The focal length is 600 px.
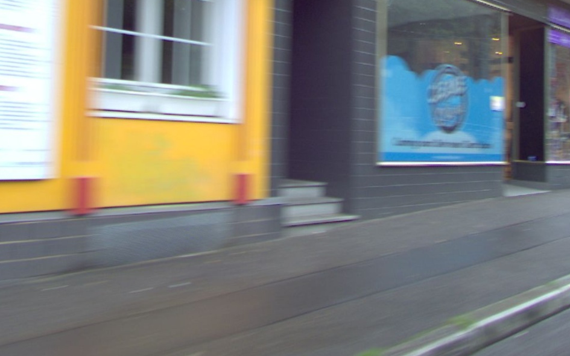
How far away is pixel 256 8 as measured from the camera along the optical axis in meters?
5.81

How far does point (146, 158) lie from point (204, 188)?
2.21 feet

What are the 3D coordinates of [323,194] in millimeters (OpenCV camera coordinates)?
(454, 189, 7416)

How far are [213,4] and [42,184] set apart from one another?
8.50 ft

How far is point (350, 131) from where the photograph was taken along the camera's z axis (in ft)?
23.3

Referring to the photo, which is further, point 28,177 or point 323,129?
point 323,129

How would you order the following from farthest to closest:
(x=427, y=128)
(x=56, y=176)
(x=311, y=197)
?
(x=427, y=128) → (x=311, y=197) → (x=56, y=176)

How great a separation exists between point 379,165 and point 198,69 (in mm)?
2542

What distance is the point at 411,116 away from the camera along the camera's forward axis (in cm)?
777

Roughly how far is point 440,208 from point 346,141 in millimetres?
1929

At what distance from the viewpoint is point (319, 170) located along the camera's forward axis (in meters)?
7.45

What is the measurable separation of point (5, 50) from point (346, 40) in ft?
13.4

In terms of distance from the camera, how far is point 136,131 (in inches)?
196

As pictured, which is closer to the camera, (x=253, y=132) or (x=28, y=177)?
(x=28, y=177)

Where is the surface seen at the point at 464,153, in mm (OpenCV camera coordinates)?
(2506, -355, 8710)

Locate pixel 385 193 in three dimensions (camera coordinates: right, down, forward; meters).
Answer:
(1.20, 0.16, 7.48)

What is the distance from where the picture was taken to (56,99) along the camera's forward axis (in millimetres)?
4459

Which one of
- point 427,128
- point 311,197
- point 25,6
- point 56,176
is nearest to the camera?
point 25,6

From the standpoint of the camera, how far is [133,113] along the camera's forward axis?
201 inches

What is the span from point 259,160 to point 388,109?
7.30ft

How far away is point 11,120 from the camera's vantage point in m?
4.17

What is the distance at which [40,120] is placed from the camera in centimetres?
433

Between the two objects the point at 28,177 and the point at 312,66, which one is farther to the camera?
the point at 312,66
